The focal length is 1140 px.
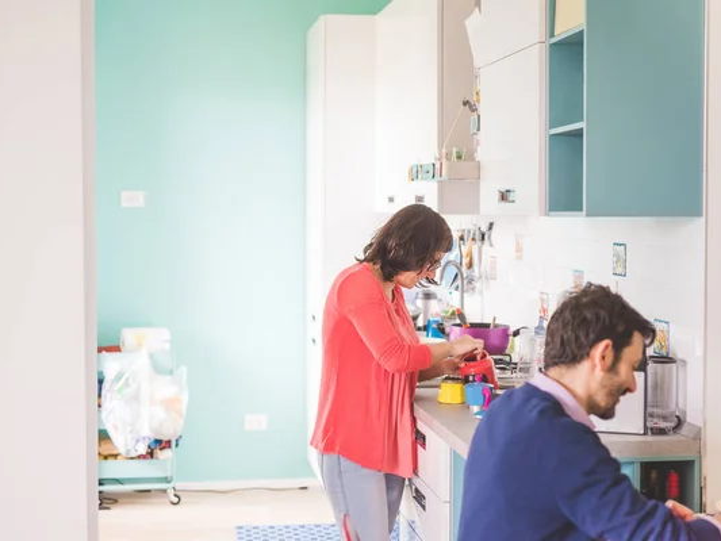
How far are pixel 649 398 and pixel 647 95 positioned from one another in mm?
762

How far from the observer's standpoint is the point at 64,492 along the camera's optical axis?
2506 millimetres

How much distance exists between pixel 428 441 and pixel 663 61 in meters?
1.26

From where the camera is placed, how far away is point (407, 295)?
17.5 ft

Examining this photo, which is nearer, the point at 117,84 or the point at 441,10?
the point at 441,10

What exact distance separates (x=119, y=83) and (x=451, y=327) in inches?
108

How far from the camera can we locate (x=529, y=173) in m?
3.36

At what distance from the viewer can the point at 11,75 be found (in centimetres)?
246

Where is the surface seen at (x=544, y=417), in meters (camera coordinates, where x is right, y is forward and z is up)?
(0.29, 1.83, -0.23)

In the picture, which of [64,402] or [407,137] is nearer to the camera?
[64,402]

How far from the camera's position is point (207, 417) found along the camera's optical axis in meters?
6.16

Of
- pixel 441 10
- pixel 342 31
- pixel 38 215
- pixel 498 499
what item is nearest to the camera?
pixel 498 499

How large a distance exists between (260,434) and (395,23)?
95.2 inches

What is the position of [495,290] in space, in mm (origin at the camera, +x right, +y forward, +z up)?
(551, 4649, -80)

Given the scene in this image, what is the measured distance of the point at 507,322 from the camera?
450 centimetres

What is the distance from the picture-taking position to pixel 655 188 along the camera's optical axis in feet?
9.23

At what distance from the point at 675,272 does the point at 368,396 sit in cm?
90

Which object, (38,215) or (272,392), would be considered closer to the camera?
(38,215)

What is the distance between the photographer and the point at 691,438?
2.74 meters

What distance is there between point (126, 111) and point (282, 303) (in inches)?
51.2

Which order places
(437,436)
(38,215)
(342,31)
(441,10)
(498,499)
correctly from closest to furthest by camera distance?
1. (498,499)
2. (38,215)
3. (437,436)
4. (441,10)
5. (342,31)

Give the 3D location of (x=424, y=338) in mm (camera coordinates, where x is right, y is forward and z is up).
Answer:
(241, 4333, -259)

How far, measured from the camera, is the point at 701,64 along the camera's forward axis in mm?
2765
